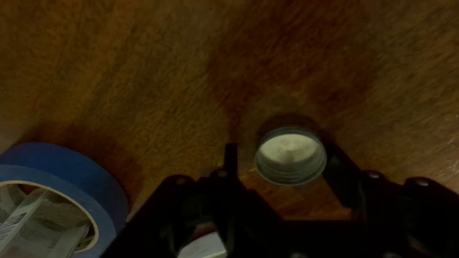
(1) what depth is the lid at
A rough figure will do. Use a full sentence.
Solution: The depth of the lid is 17 centimeters.
(2) Width across the lid, please. A rough figure will do. Use a full sentence.
Solution: To fit around the lid, the fingers should spread 4 centimeters.
